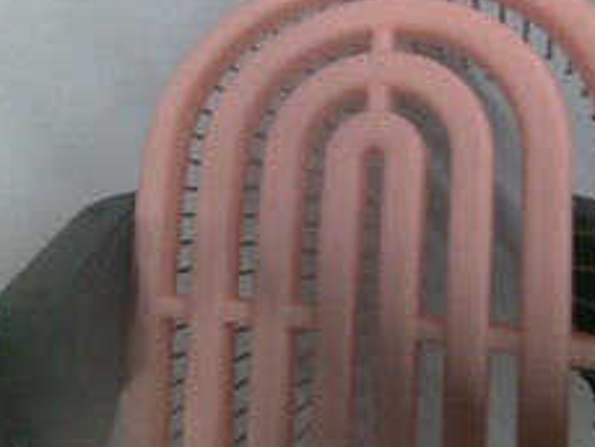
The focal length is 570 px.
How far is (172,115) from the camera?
81mm

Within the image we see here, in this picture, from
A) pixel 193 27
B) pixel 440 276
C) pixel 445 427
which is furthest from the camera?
pixel 193 27

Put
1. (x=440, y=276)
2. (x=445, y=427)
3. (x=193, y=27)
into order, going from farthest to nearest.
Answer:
(x=193, y=27)
(x=440, y=276)
(x=445, y=427)

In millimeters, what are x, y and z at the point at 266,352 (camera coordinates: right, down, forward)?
(-4, 16, 72)

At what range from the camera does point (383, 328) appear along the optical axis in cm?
6.9

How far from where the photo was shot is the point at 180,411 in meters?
0.09

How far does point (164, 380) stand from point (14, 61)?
92 millimetres

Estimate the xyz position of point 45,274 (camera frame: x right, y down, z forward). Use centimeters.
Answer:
(-3.2, 0.6, 7.1)

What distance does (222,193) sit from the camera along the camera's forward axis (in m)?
0.08

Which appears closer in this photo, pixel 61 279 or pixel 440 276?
pixel 61 279

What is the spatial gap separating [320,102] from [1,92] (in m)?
0.10

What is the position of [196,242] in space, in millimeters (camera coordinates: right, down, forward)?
(-14, 3, 76)

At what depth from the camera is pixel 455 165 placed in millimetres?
69

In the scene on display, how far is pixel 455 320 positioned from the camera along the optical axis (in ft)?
0.22

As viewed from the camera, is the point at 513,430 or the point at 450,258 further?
the point at 513,430

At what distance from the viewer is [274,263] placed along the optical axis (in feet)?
0.24

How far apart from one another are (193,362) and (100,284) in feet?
0.05

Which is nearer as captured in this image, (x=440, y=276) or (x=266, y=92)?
(x=266, y=92)

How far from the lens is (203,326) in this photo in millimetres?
75

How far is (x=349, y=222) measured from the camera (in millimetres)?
71

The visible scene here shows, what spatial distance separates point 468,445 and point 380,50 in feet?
0.16

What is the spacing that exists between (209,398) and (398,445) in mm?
25

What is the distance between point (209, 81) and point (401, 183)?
32 mm
